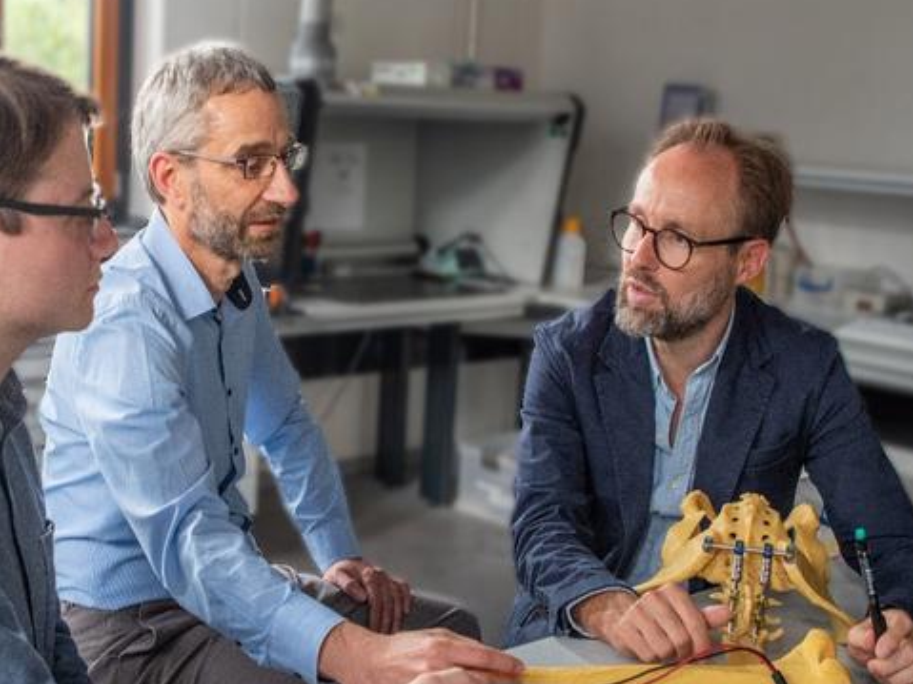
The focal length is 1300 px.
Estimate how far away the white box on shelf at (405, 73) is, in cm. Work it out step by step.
Edges: (369, 73), (451, 73)
Actual size ≈ 24.9 cm
Size in pixels = 451 - 369 = 82 px
Distance from the camera = focal length * actual size / size in pixels = 1300 * 24.9 / 82 = 394.8 cm
